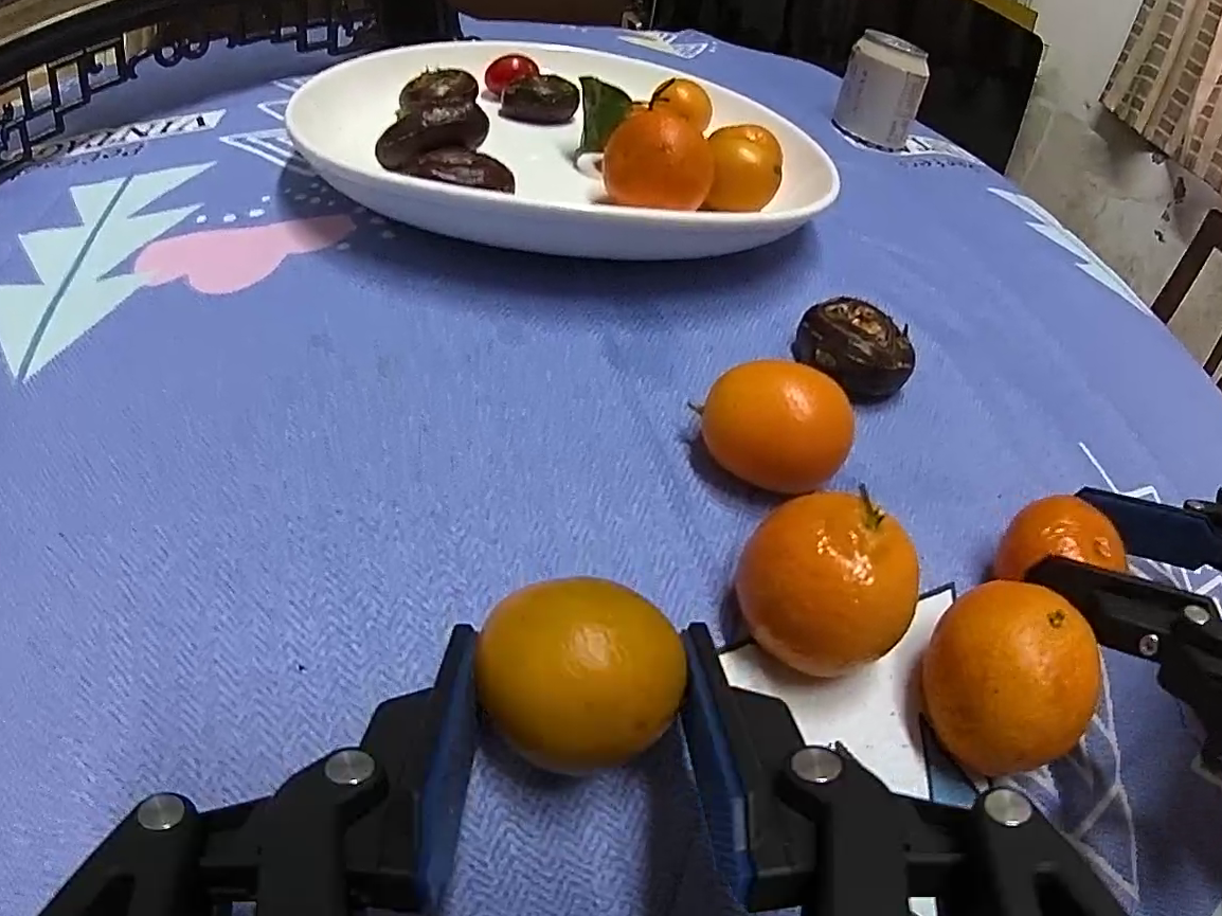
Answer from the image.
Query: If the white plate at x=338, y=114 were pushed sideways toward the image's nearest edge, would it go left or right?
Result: left
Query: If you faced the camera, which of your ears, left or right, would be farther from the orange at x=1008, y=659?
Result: right
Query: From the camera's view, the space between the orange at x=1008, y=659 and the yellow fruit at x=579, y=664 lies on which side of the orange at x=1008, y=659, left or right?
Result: left
